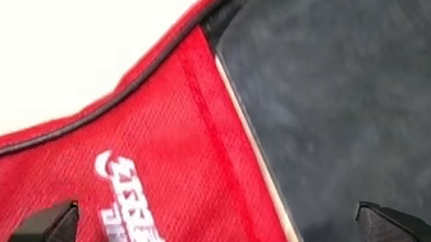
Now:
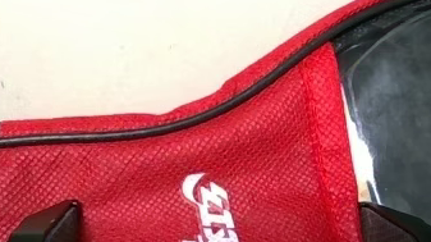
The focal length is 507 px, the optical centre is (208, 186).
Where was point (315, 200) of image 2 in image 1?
[208, 151]
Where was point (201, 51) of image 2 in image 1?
[110, 60]
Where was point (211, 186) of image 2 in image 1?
[119, 160]
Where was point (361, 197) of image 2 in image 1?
[251, 142]
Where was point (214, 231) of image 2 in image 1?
[126, 197]
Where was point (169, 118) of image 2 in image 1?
[78, 116]
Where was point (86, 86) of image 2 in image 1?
[22, 109]
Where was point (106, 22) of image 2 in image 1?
[31, 55]
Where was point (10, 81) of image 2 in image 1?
out of view
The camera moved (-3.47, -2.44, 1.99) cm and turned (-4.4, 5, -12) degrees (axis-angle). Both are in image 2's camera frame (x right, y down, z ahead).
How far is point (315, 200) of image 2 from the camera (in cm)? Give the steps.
Match in image 1: (208, 151)
Lens distortion: small
Corrected for the turn = (208, 151) rotated by (4.4, -5, 12) degrees = (175, 108)
Parallax in x = 175 - 315 = -140 px
Pixels from centre = 175 - 208 = -33 px
Depth = (focal length · move right - pixels from centre · move ahead) / parallax = (507 · (-3.47) - (-33) · 1.99) / (-140) = (-1759.29 - (-65.67)) / (-140) = -1693.62 / (-140) = 12.1 cm
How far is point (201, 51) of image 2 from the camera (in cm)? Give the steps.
Match in image 1: (110, 60)
Lens distortion: small
Corrected for the turn = (110, 60) rotated by (4.4, -5, 12) degrees = (95, -8)
Parallax in x = 95 - 201 = -106 px
Pixels from centre = 95 - 208 = -113 px
Depth = (focal length · move right - pixels from centre · move ahead) / parallax = (507 · (-3.47) - (-113) · 1.99) / (-106) = (-1759.29 - (-224.87)) / (-106) = -1534.42 / (-106) = 14.5 cm
